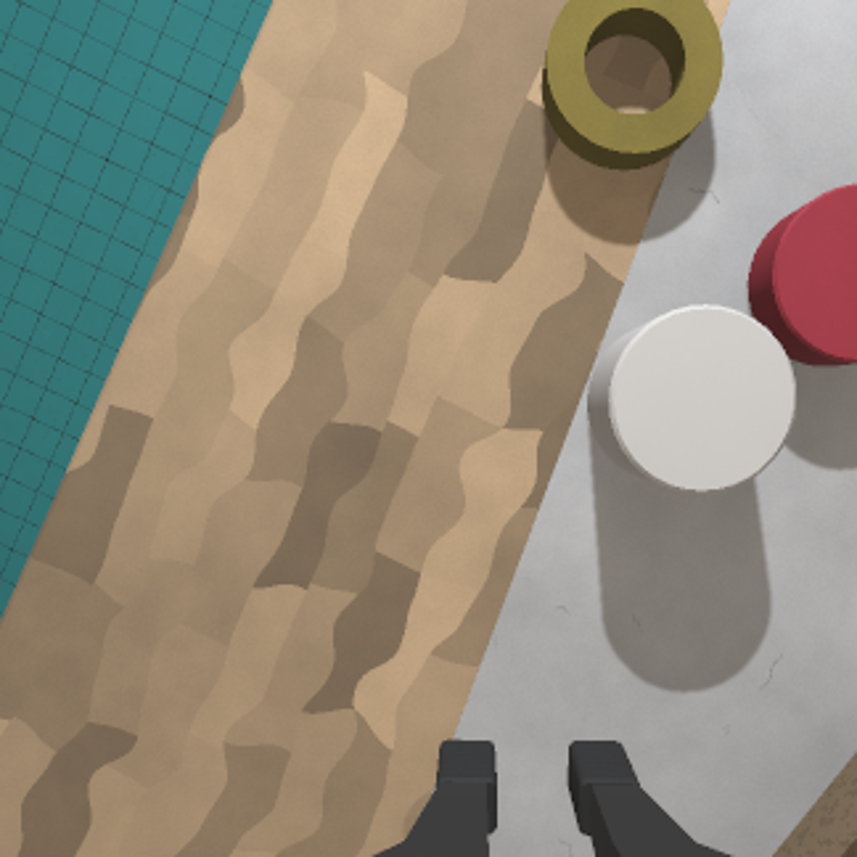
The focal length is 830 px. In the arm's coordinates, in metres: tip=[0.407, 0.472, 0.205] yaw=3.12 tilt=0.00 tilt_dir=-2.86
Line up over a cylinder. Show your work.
Cylinder: at (694, 400)
Where the gripper would land: (499, 574)
Gap right in the picture ~ 0.055 m
Gap up in the picture ~ 0.061 m
Picture right, in the arm's axes = (cos(yaw), sin(yaw)) = (cos(3.12), sin(3.12)) = (-1.000, 0.022)
Picture up, in the arm's axes = (-sin(yaw), cos(yaw)) = (-0.022, -1.000)
Move = gap right * picture right + gap up * picture up = 0.055 * (-1.000, 0.022) + 0.061 * (-0.022, -1.000) = (-0.056, -0.060) m
Target = tip + move = (0.407, 0.472) + (-0.056, -0.060) = (0.351, 0.412) m
Distance to move = sqrt((-0.056)**2 + (-0.060)**2) = 0.082 m
Lined up to begin with (within 0.02 m)? 0.082 >= 0.02, so no
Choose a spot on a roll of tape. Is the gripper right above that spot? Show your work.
Roll of tape: at (644, 19)
Where the gripper would land: (499, 574)
Gap right in the picture ~ 0.043 m
Gap up in the picture ~ 0.183 m
Picture right, in the arm's axes = (cos(yaw), sin(yaw)) = (cos(3.12), sin(3.12)) = (-1.000, 0.022)
Picture up, in the arm's axes = (-sin(yaw), cos(yaw)) = (-0.022, -1.000)
Move = gap right * picture right + gap up * picture up = 0.043 * (-1.000, 0.022) + 0.183 * (-0.022, -1.000) = (-0.047, -0.182) m
Target = tip + move = (0.407, 0.472) + (-0.047, -0.182) = (0.360, 0.290) m
Distance to move = sqrt((-0.047)**2 + (-0.182)**2) = 0.188 m
Lined up (within 0.02 m)? 0.188 >= 0.02, so no
